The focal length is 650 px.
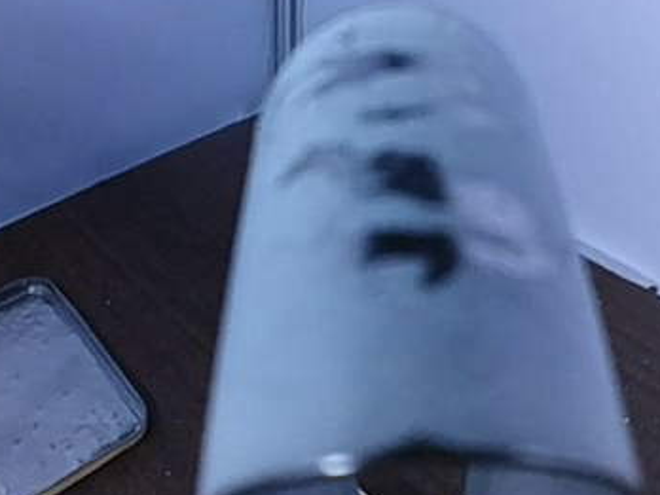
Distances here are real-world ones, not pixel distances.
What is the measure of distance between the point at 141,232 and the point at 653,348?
43.6 cm

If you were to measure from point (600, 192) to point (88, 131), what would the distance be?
502 millimetres

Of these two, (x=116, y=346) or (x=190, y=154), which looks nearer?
(x=116, y=346)

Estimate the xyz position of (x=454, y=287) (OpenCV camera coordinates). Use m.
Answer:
(0.013, 0.004, 0.066)

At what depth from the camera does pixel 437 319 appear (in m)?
0.063

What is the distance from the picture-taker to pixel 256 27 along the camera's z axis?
2.357 feet

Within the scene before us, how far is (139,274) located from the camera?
1.680 ft

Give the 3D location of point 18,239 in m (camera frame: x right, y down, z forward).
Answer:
(-0.281, 0.000, 0.536)

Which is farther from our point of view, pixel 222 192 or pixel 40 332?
pixel 222 192

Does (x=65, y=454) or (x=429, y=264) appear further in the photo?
(x=65, y=454)

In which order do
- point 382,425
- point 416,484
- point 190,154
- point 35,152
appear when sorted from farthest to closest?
point 190,154 > point 35,152 > point 416,484 > point 382,425

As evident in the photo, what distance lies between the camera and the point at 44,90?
1.861 feet

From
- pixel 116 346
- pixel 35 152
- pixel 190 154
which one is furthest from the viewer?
pixel 190 154

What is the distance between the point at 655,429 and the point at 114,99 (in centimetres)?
57.7

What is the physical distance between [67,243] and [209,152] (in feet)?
0.594

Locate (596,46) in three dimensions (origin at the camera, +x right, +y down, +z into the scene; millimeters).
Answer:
(214, -160, 469)

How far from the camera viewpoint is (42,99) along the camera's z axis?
1.872ft

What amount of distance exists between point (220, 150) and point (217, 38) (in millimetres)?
137

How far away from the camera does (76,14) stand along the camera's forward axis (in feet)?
1.811

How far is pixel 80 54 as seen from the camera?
0.576 m

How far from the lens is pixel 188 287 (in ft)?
1.652

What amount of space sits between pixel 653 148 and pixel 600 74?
7.5 cm

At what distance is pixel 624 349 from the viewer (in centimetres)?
45.3
